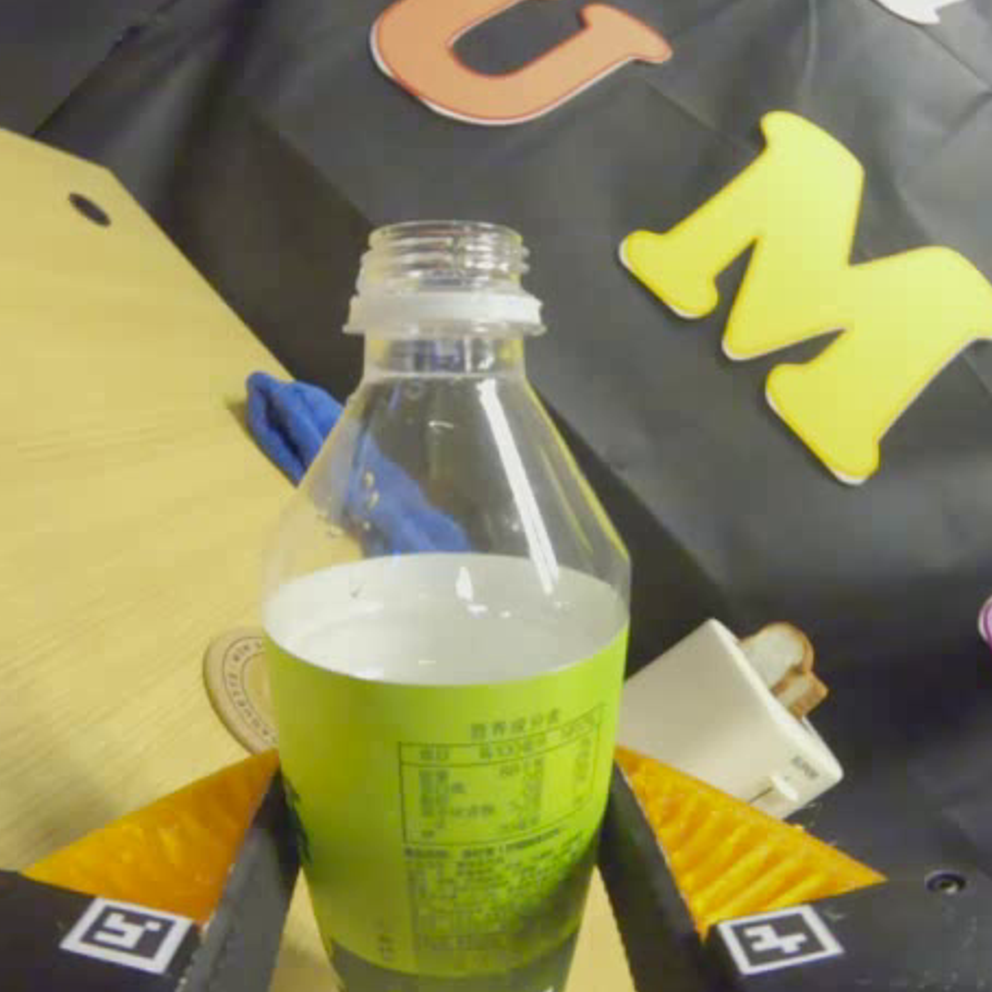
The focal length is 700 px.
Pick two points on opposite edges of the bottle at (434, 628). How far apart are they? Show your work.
Physical span: about 5.3 cm
Opposite edges: (264, 628), (626, 628)
Span in the image = 626 - 264 = 362 px
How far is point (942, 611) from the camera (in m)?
0.570
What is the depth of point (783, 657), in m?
0.495
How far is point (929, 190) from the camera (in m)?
0.621
